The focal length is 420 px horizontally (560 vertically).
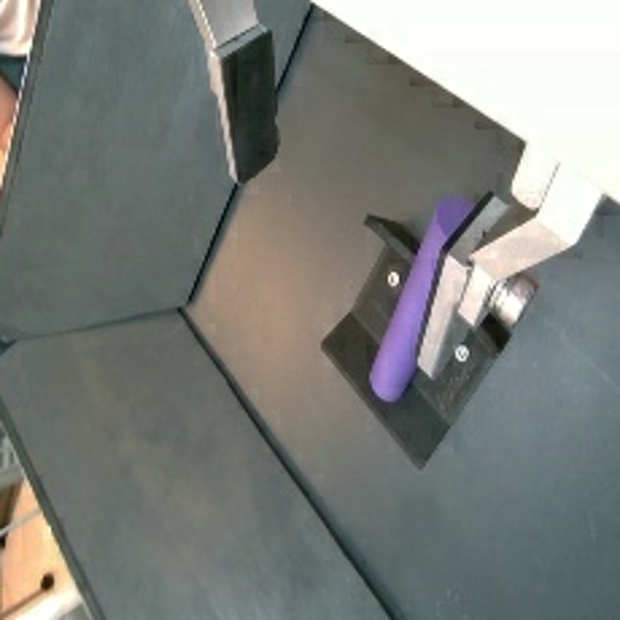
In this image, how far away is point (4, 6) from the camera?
680mm

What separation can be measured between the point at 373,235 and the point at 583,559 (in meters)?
0.262

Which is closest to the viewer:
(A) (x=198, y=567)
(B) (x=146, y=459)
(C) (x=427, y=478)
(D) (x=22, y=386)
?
(C) (x=427, y=478)

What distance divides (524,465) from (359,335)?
0.524ft

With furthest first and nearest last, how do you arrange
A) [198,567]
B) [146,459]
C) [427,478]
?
[146,459], [198,567], [427,478]

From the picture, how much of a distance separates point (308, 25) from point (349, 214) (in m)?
0.147

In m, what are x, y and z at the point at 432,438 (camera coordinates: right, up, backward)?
(0.104, -0.082, -0.354)

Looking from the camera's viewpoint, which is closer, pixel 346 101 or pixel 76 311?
pixel 346 101

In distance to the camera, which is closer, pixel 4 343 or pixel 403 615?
pixel 403 615

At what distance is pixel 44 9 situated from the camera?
0.386 meters

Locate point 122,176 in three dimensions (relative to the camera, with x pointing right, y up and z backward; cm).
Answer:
(-19.8, 10.6, -44.7)

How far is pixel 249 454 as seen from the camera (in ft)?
1.490

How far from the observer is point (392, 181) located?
1.252ft

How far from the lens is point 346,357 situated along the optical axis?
0.380 m

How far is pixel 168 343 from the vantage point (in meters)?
0.505

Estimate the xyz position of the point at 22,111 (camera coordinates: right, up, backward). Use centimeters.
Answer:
(-28.1, 14.5, -41.5)

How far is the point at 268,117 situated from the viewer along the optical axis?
0.517 ft

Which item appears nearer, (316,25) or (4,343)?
(316,25)

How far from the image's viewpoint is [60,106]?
41.6cm

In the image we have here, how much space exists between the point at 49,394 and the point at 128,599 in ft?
0.651

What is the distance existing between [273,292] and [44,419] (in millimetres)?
277

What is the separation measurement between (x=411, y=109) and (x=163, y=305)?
0.327 m

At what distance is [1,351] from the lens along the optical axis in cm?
49.9
